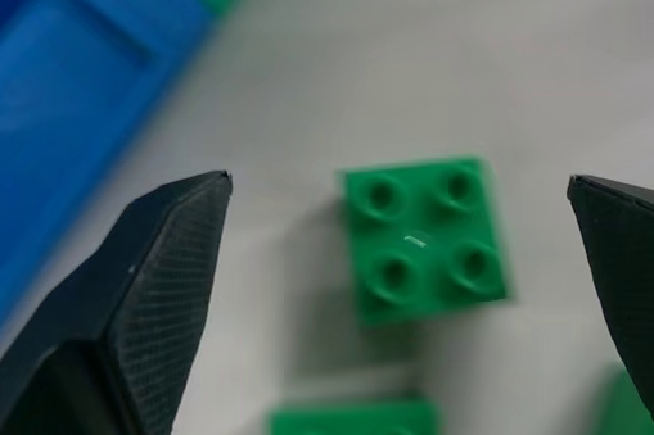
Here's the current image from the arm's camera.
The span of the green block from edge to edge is 3.1 cm.
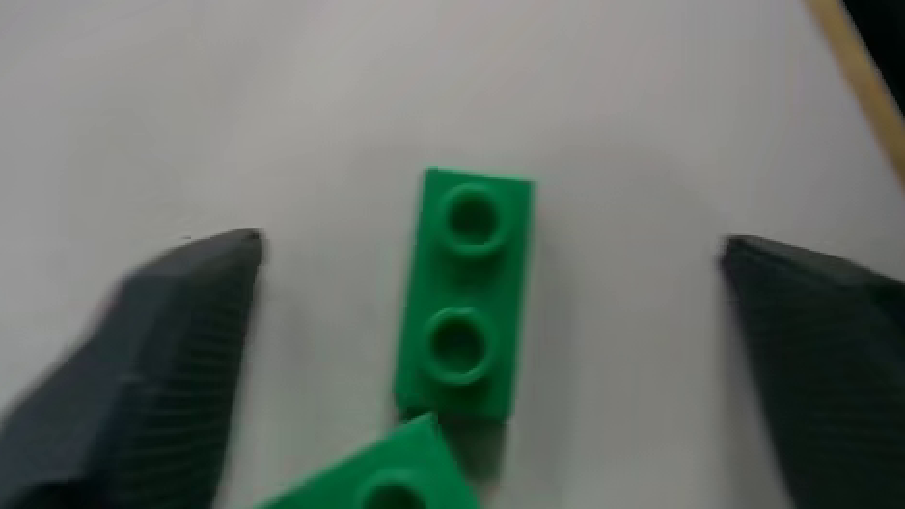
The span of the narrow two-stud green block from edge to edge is 1.4 cm.
